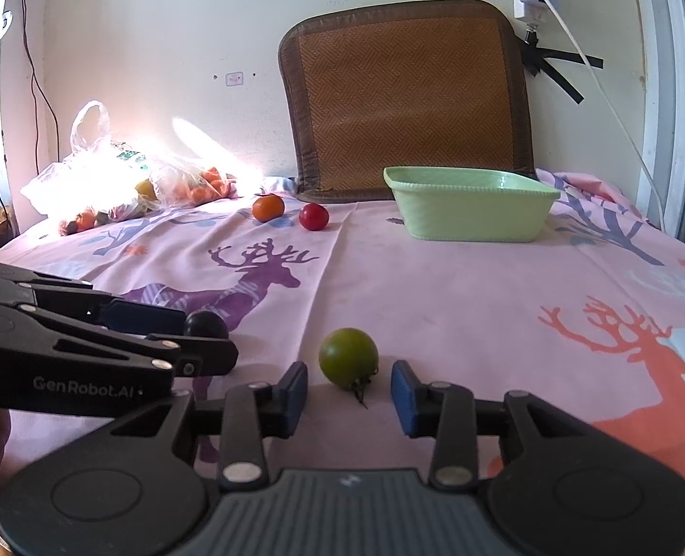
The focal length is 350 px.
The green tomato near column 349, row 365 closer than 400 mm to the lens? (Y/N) Y.
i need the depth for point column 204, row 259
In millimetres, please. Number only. 305
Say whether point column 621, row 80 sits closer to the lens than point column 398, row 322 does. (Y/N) N.
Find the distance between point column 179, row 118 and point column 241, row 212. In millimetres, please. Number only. 320
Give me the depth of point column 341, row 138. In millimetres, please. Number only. 545
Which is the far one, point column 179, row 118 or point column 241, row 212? point column 179, row 118
